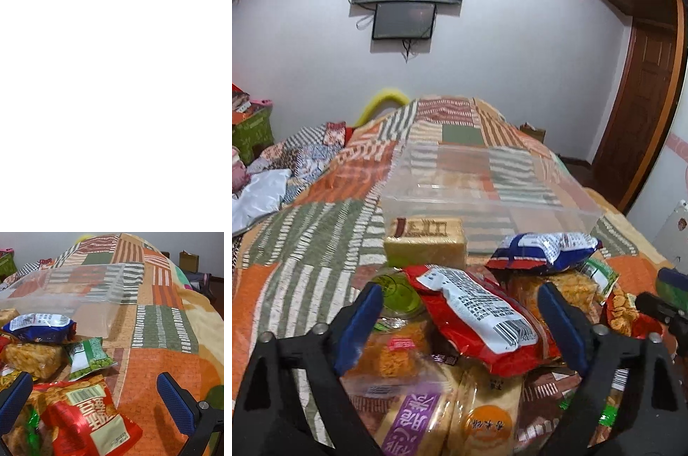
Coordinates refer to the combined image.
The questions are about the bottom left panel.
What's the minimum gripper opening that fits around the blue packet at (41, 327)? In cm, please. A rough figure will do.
~4 centimetres

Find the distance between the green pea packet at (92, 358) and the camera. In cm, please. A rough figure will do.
~17 centimetres

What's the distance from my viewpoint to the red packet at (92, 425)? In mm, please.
~98 millimetres

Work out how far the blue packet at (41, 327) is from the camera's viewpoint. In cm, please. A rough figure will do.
~18 centimetres

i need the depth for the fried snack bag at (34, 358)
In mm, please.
~161 millimetres

